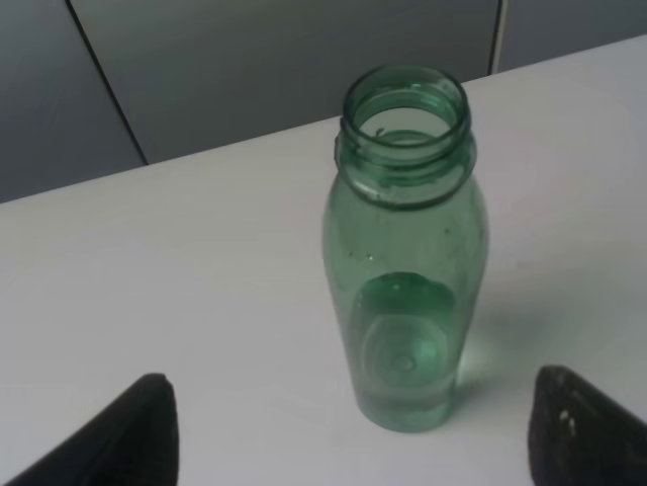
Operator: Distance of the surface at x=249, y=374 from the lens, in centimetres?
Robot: About 39.1 centimetres.
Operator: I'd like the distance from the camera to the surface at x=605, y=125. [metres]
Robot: Estimated at 0.491 metres.
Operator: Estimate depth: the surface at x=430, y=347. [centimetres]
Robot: That's 28.1 centimetres.
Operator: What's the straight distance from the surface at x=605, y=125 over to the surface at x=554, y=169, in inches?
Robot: Close to 2.6 inches.
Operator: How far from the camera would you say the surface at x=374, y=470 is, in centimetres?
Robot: I'd say 34.6 centimetres.
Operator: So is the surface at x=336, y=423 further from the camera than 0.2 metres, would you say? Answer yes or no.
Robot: Yes.
